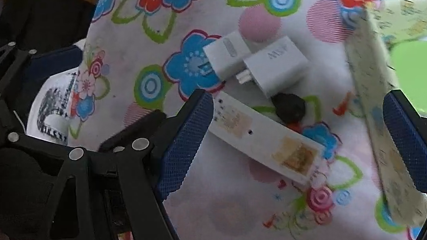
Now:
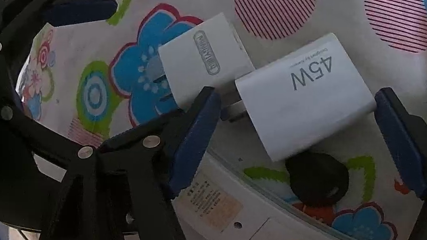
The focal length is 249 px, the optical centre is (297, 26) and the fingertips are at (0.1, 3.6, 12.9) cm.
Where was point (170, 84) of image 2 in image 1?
[211, 64]
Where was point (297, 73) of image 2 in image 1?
[271, 53]
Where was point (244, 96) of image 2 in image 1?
[249, 65]
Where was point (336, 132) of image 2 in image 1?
[295, 81]
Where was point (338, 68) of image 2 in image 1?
[290, 49]
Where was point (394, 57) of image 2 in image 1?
[324, 46]
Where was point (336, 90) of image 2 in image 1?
[291, 60]
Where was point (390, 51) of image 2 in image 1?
[322, 43]
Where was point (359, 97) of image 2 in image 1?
[302, 63]
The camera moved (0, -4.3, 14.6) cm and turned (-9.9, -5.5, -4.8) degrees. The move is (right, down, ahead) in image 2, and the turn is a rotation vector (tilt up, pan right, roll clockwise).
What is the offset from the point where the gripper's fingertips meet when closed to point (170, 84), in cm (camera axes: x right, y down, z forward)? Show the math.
Same point in image 1: (211, 64)
Lens distortion: large, but it mostly cancels out here
Corrected for the turn = (211, 64) rotated by (9.9, 5.5, 4.8) degrees = (237, 14)
Shift in y = 14 - 84 = -70 px
Pixels from centre = 14 - 26 = -12 px
Depth = (focal length * move down - pixels from centre * move ahead) / shift = (249 * (-4.3) - (-12) * 14.6) / (-70) = (-1070.7 - (-175.2)) / (-70) = -895.5 / (-70) = 12.8 cm
Right of the camera ≈ -7.3 cm
Down from the camera ≈ 3.3 cm
From the fingertips = (right, down, depth) - fingertips = (-7.3, 3.3, 12.8) - (0.1, 3.6, 12.9) = (-7.4, -0.3, -0.1) cm
Between the fingers? no
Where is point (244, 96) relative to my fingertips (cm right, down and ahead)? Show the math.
Same point in image 1: (249, 65)
Lens distortion: small
Corrected for the turn = (249, 65) rotated by (9.9, 5.5, 4.8) degrees = (273, 18)
Shift in y = 18 - 96 = -78 px
Pixels from centre = 18 - 26 = -8 px
Depth = (focal length * move down - pixels from centre * move ahead) / shift = (249 * (-4.3) - (-8) * 14.6) / (-78) = (-1070.7 - (-116.8)) / (-78) = -953.9 / (-78) = 12.2 cm
Right of the camera ≈ -2.7 cm
Down from the camera ≈ 3.6 cm
From the fingertips = (right, down, depth) - fingertips = (-2.7, 3.6, 12.2) - (0.1, 3.6, 12.9) = (-2.8, 0.0, -0.7) cm
Between the fingers? maybe
